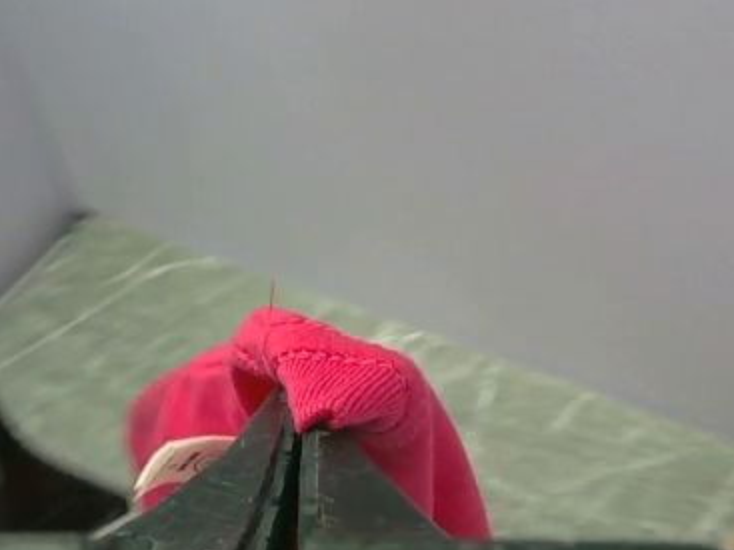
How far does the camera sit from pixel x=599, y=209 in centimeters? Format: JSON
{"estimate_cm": 61.3}
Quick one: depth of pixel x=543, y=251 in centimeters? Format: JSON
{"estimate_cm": 67.1}
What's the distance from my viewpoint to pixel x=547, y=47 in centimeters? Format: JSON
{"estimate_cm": 54.3}
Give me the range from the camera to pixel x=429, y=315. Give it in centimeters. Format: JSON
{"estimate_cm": 80.3}
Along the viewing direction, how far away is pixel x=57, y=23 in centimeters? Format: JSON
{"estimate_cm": 78.2}
